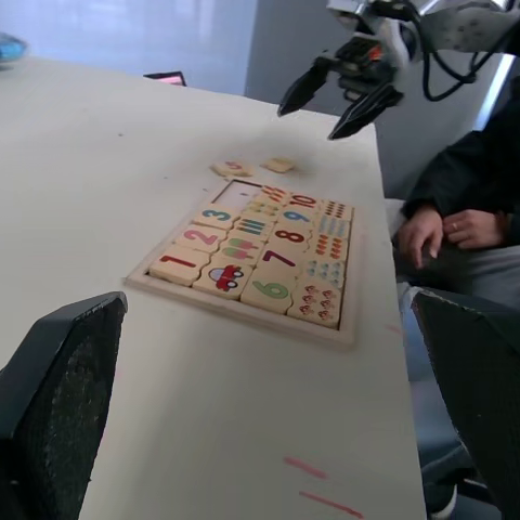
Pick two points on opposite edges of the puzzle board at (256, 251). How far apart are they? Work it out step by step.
Real span: about 12.9 cm
Edge pixels: (175, 228), (357, 280)
Span in the image = sqrt((357 - 175)^2 + (280 - 228)^2) = 189 px
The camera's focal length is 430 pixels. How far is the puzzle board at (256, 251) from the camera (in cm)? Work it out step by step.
Distance from the camera = focal length * real span / span in the image = 430 * 12.9 / 189 = 29.3 cm
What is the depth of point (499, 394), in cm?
7.0
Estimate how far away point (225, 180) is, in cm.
40.5
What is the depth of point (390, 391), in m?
0.201
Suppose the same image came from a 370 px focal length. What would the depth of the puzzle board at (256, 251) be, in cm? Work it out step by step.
Distance from the camera = focal length * real span / span in the image = 370 * 12.9 / 189 = 25.3 cm
